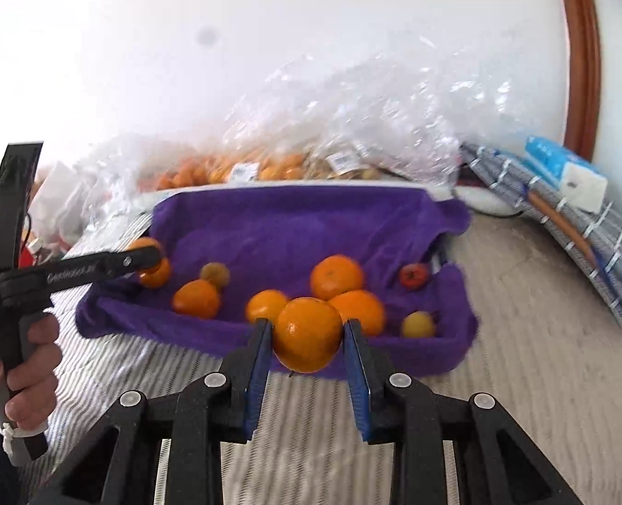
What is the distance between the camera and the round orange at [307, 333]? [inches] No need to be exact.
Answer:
4
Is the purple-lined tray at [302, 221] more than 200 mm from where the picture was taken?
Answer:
Yes
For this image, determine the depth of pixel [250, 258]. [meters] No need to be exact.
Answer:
0.29
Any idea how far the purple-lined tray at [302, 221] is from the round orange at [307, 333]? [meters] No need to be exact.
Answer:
0.23
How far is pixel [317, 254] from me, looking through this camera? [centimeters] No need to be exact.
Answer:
28
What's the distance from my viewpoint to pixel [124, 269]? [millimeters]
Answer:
176
